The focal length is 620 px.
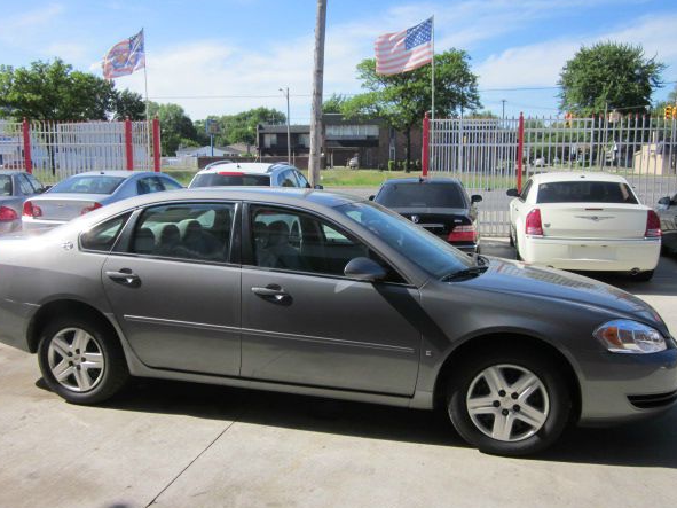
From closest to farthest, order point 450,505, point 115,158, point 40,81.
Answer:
point 450,505
point 115,158
point 40,81

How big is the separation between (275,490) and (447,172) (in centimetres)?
1166

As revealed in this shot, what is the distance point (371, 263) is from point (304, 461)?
123 centimetres

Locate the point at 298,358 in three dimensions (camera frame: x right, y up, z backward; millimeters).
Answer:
(-249, -648, -3853)

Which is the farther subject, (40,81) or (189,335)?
(40,81)

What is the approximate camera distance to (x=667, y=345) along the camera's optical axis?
12.1 feet

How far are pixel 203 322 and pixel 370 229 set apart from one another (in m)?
1.24

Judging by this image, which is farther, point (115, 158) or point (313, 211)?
point (115, 158)

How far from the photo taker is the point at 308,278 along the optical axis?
388 centimetres

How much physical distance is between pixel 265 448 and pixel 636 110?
50.2 meters

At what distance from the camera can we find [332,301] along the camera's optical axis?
3782 millimetres

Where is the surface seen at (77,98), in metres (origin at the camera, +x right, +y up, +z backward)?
(-16.48, 9.83, -38.80)

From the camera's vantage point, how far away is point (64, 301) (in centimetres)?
430

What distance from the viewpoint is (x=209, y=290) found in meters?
4.01

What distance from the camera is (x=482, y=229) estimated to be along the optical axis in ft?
46.5

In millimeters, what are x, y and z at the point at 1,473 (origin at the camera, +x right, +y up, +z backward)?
(-1881, -1222, -3452)

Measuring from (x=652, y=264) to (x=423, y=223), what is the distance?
121 inches

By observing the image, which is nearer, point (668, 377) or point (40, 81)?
point (668, 377)

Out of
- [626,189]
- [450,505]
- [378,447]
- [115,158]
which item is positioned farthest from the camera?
[115,158]

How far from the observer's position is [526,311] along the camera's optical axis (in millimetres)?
3579

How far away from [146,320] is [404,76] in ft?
221

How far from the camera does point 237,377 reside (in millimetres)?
4030

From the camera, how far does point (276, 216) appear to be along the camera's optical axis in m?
4.11
